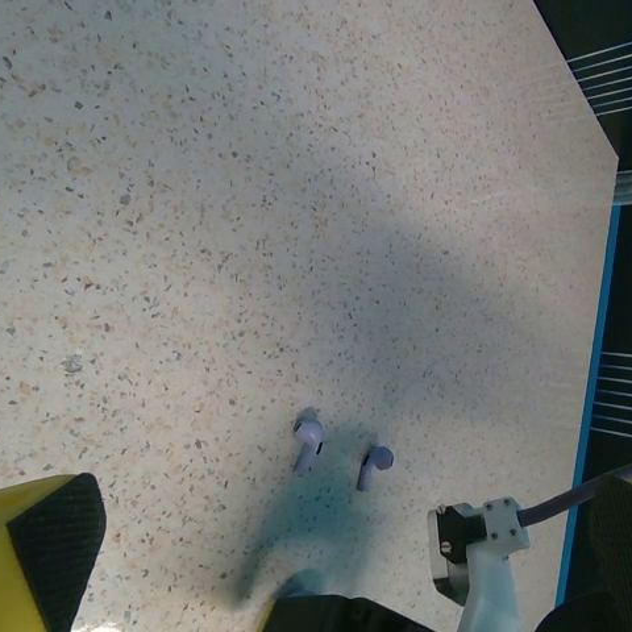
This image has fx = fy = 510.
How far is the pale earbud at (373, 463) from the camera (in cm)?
34.4
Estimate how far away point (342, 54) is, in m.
0.307
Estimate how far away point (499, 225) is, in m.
0.468
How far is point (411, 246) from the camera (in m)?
0.369
